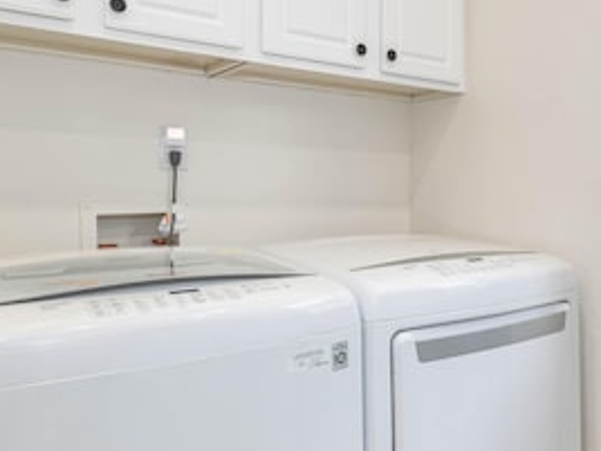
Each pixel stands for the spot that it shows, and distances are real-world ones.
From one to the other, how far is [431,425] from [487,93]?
1.10 m

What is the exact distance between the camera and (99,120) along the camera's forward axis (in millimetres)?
1860

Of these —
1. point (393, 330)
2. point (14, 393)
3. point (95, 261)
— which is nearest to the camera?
point (14, 393)

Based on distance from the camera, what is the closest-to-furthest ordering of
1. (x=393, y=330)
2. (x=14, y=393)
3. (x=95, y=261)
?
(x=14, y=393), (x=393, y=330), (x=95, y=261)

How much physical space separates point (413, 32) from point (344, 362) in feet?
3.72

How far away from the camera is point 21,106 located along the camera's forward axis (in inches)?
70.1

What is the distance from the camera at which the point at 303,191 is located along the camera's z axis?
2.13m

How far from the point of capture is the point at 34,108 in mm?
1793

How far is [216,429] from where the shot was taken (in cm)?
115

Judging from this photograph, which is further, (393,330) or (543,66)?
(543,66)

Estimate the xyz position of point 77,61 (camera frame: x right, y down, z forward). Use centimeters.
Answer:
(-56, -44, 183)

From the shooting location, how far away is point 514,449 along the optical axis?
1423mm

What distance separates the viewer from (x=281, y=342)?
1197 millimetres

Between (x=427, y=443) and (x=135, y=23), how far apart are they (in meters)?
1.17

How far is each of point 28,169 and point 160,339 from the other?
88 cm

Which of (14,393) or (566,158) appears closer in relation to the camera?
(14,393)

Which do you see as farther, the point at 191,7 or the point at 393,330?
the point at 191,7

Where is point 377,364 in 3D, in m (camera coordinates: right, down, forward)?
(0.17, 0.28, 1.28)

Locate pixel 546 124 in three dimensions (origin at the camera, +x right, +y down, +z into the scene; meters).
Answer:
(0.73, -0.30, 1.71)

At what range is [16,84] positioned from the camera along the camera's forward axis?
1.77 meters

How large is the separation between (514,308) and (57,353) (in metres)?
0.93

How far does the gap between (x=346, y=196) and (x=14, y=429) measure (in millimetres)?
1360

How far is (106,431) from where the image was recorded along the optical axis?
3.56ft
